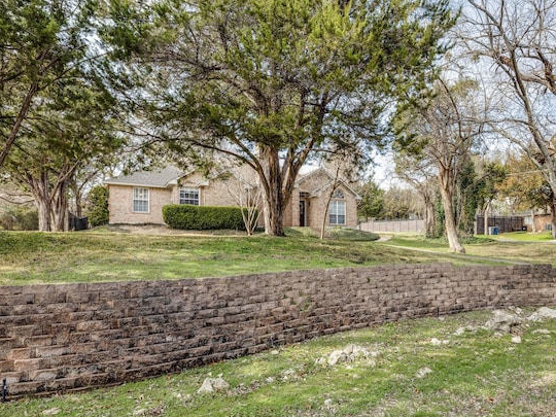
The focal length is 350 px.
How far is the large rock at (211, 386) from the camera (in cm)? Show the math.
Edges: (198, 388), (229, 386)
Physical span ≈ 33.9 cm
Apparent span = √((229 - 198)² + (388 - 386)²) = 31 px
Distance = focal length · physical span / apparent span = 350 · 33.9 / 31 = 382.7 cm
